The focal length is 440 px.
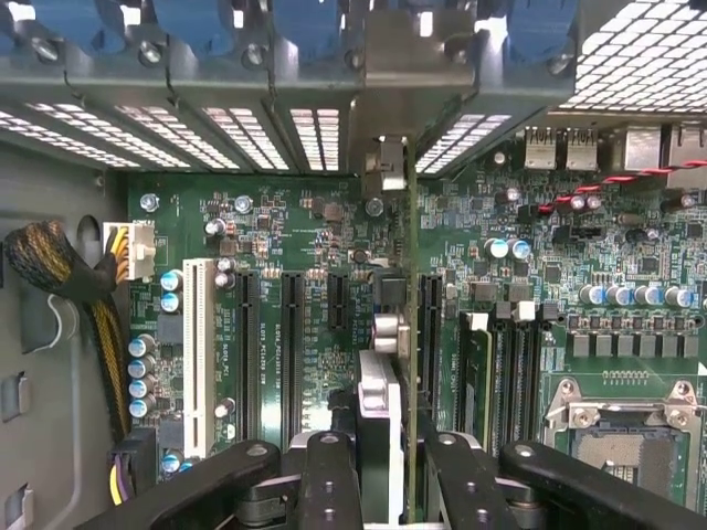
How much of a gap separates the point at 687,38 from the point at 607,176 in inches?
3.28

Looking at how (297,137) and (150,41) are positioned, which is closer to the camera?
(150,41)

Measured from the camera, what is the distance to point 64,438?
165 mm

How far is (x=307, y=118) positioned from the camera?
0.358 ft

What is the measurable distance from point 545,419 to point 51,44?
0.730 ft

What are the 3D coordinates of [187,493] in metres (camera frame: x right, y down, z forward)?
(-0.032, 0.044, 0.085)

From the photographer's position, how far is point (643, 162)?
0.171m

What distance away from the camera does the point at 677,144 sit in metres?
0.170

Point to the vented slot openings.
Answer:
(314, 133)

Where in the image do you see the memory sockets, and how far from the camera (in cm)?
(508, 364), 20.0 cm

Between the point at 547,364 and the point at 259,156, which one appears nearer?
the point at 259,156

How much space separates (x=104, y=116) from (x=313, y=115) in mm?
53

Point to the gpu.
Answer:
[411, 331]

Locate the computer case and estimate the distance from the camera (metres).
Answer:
(420, 77), 0.085 metres

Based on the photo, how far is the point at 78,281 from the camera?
0.442ft

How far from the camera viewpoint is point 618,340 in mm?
199

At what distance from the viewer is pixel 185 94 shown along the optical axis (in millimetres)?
92

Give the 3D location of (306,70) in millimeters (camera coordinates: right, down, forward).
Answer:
(-9, -40, 86)

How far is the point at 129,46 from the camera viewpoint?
0.084 m

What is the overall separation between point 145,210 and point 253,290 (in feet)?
0.200

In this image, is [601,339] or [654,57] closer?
[654,57]
